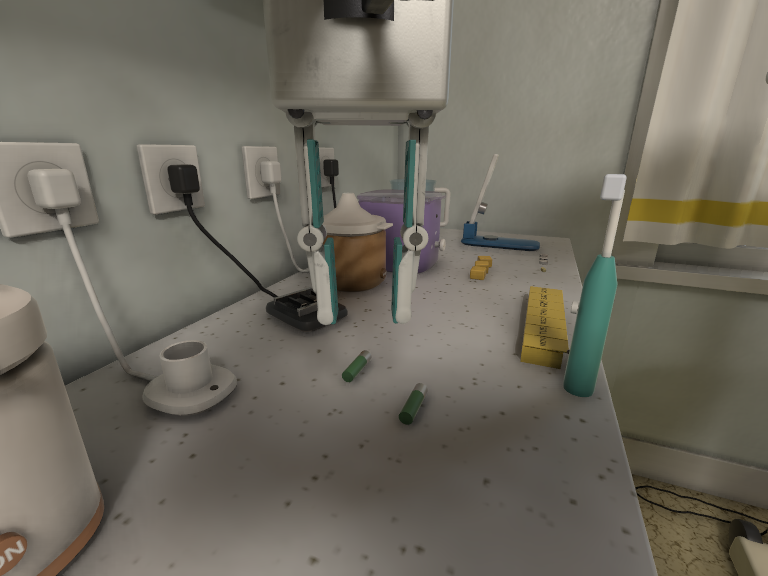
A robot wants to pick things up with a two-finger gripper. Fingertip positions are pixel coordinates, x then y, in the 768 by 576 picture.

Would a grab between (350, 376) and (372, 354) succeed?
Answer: No

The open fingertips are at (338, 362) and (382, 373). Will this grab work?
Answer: Yes

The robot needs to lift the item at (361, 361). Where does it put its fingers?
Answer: [[345, 365], [372, 372]]

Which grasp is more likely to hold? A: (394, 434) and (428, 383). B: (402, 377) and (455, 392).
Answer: A

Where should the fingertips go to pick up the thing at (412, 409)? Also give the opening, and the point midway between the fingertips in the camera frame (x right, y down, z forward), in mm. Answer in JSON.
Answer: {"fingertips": [[397, 402], [432, 411]], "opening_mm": 35, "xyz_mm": [30, 115, 367]}

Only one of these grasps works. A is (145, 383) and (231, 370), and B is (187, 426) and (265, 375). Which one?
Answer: A

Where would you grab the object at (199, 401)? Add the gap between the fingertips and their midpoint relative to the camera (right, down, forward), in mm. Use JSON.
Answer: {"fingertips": [[137, 393], [236, 369]], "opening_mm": 88, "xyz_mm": [-192, 92, 374]}

